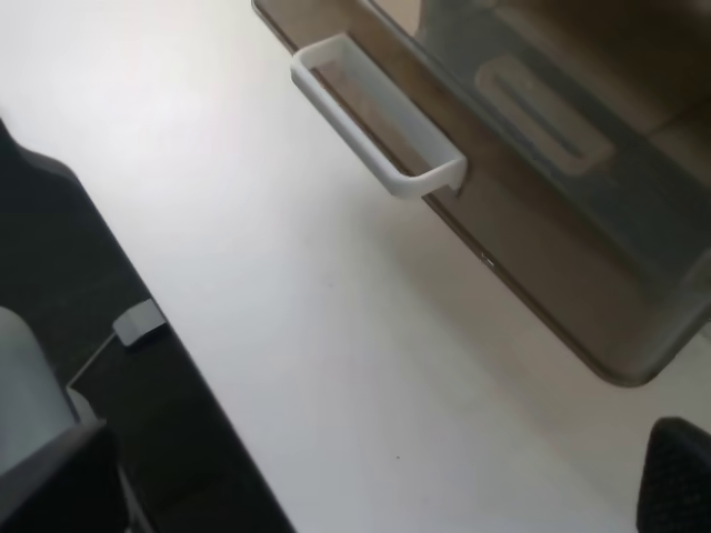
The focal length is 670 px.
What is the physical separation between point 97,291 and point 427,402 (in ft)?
3.568

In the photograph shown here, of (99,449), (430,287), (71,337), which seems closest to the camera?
(99,449)

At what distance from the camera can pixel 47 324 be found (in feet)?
4.253

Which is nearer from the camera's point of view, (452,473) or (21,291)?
(452,473)

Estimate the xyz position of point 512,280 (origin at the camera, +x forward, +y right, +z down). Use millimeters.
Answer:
(327, 75, 6)

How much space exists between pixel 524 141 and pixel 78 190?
330mm

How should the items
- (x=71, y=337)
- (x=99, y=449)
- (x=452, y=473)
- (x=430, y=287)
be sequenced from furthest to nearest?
1. (x=71, y=337)
2. (x=430, y=287)
3. (x=452, y=473)
4. (x=99, y=449)

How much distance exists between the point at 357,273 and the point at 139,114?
209mm

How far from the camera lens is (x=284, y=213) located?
1.515 ft

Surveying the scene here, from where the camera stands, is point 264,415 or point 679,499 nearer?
point 679,499

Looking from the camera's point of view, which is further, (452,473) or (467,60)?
(467,60)

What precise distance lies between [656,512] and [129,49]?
52.5 centimetres

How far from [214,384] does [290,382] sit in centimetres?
4.4

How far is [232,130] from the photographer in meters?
0.498

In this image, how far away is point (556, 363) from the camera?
16.20 inches

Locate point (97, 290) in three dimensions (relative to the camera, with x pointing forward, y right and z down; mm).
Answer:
(1335, -511, 44)

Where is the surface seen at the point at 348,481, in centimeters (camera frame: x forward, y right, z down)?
(37.3, -0.5, 11.7)

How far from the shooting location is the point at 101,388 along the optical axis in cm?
120.9

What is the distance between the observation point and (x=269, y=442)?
0.383 m

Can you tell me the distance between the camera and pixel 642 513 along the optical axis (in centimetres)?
12.1

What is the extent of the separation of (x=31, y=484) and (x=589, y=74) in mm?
411

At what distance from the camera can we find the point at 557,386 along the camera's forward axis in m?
0.404

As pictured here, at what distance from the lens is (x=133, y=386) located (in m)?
1.208
